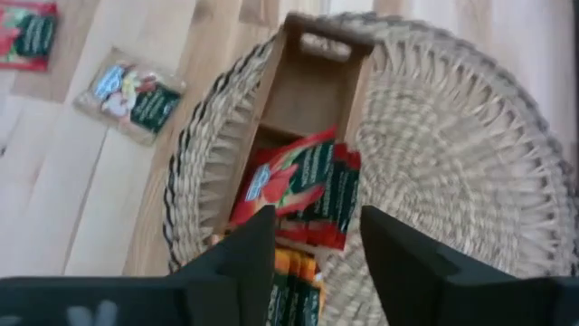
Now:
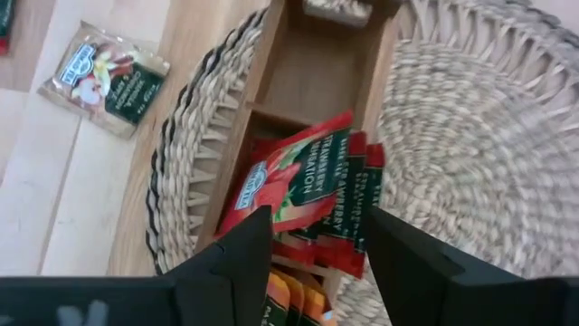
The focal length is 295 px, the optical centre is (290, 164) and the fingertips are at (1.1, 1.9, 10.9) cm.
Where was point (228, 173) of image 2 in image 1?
[239, 172]
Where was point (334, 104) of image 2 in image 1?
[322, 121]
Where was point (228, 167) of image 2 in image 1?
[239, 167]
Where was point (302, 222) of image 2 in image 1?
[298, 210]
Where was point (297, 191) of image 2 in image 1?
[295, 186]
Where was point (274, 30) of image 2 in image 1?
[277, 60]
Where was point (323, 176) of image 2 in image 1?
[315, 174]
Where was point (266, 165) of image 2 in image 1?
[269, 166]
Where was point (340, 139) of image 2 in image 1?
[328, 148]
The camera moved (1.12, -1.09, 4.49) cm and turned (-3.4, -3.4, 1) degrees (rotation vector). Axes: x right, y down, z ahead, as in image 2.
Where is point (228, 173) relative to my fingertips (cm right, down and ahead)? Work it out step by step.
Same point in image 1: (239, 172)
Lens distortion: small
Without the rotation = (239, 172) rotated by (3.4, 3.4, -1) degrees = (257, 155)
Shift in x = 257 - 228 = 29 px
Pixels from centre = 257 - 290 = -33 px
Depth = (focal length × move right - pixels from centre × move ahead) / shift = (295 × 1.12 - (-33) × 4.49) / 29 = (330.4 - (-148.17)) / 29 = 478.57 / 29 = 16.5 cm
Right of the camera = (x - centre x) × depth / focal length = (228 - 290) × 16.5 / 295 = -3.5 cm
Down from the camera = (y - centre y) × depth / focal length = (173 - 164) × 16.5 / 295 = 0.5 cm
From the fingertips = (right, down, depth) - fingertips = (-3.5, 0.5, 16.5) - (1.1, 1.9, 10.9) = (-4.6, -1.4, 5.6) cm
Would the fingertips close on that exact spot? no
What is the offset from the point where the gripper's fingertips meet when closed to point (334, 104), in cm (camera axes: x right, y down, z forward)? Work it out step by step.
Same point in image 1: (322, 121)
Lens distortion: small
Without the rotation = (322, 121) rotated by (3.4, 3.4, -1) degrees = (339, 102)
Shift in x = 339 - 334 = 5 px, too small to triangulate
Depth by eye ≈ 21.1 cm
Right of the camera = (x - centre x) × depth / focal length = (334 - 290) × 21.1 / 295 = 3.1 cm
Down from the camera = (y - centre y) × depth / focal length = (104 - 164) × 21.1 / 295 = -4.3 cm
From the fingertips = (right, down, depth) - fingertips = (3.1, -4.3, 21.1) - (1.1, 1.9, 10.9) = (2.0, -6.2, 10.2) cm
Would the fingertips close on that exact spot? no
